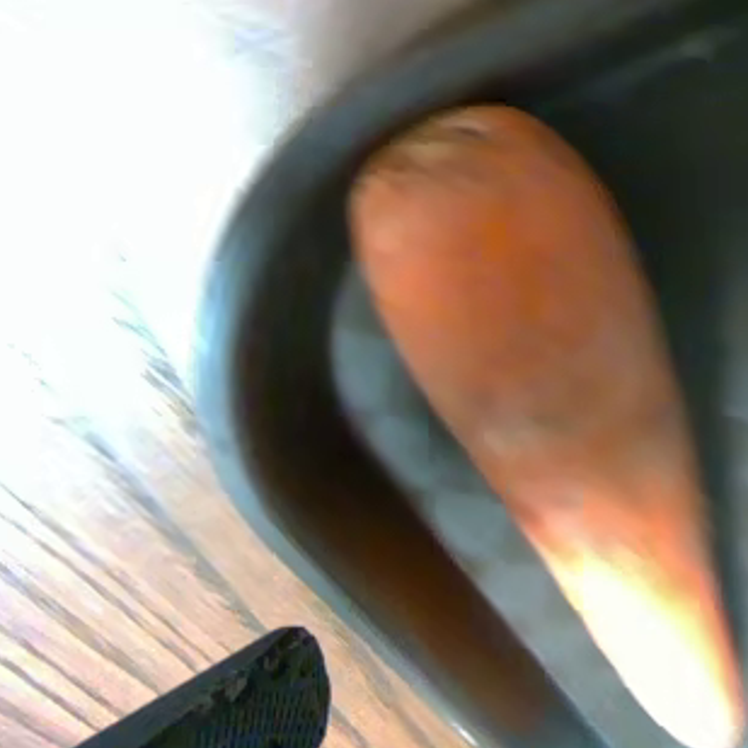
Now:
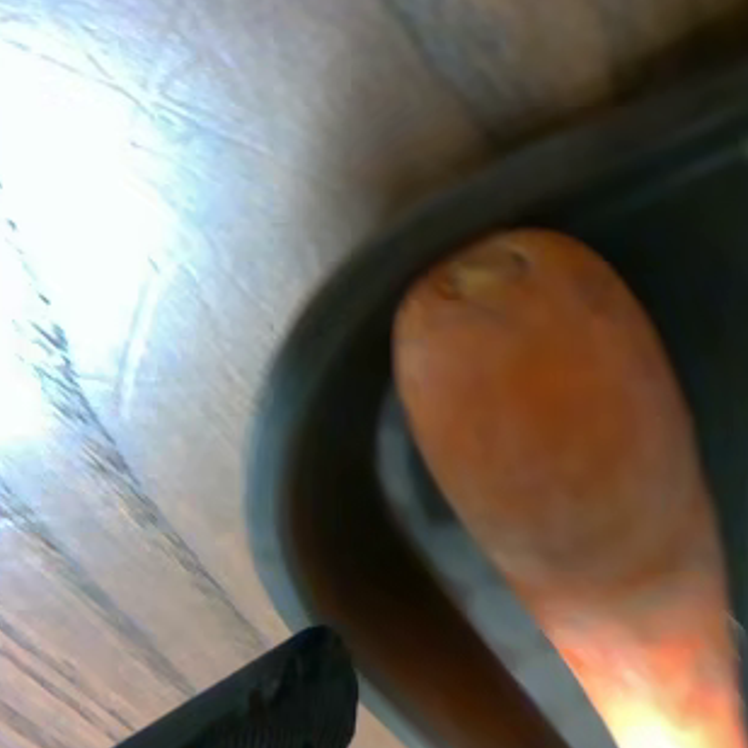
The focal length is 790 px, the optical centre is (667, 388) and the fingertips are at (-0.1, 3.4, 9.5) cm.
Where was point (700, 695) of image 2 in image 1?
[683, 566]
